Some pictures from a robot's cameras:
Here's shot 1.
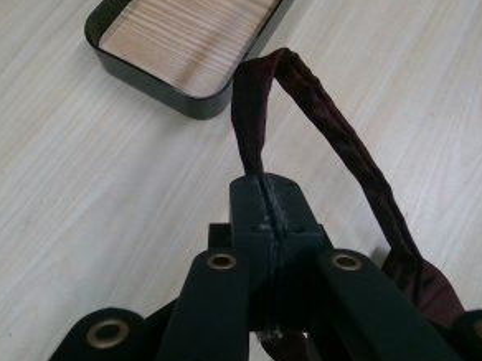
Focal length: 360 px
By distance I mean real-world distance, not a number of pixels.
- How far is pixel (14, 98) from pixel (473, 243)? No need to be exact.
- 31cm.
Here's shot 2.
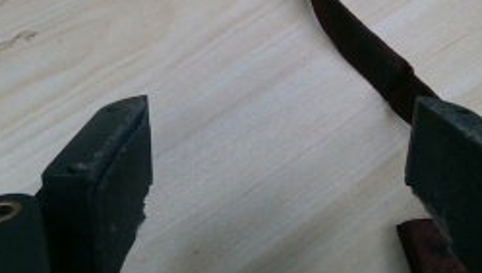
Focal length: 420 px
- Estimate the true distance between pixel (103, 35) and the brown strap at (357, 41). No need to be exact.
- 10cm.
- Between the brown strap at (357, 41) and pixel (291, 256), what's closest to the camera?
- Pixel (291, 256).
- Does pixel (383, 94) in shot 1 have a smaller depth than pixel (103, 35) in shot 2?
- No.
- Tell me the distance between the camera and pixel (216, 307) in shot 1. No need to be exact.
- 6cm.
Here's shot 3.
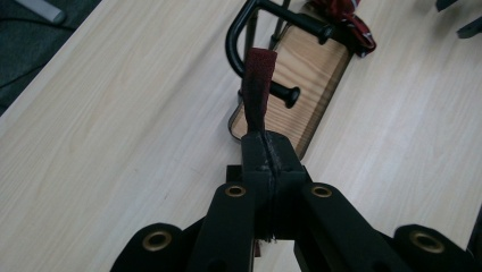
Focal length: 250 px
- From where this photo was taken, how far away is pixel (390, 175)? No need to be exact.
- 31cm.
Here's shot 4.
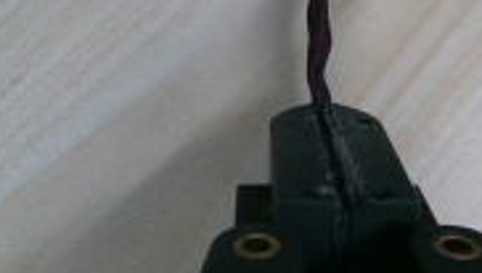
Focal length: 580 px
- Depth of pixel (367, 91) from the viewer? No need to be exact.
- 12cm.
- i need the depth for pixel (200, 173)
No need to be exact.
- 12cm.
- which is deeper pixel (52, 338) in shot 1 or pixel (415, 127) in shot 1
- Pixel (415, 127) in shot 1.
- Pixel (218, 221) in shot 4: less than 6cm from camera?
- No.
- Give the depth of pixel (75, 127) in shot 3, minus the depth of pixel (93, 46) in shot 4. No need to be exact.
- 21cm.
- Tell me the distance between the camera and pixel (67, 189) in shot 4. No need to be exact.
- 12cm.
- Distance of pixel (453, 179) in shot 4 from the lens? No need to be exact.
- 12cm.
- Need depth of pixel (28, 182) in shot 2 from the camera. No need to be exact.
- 14cm.
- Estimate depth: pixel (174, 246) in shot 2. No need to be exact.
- 13cm.
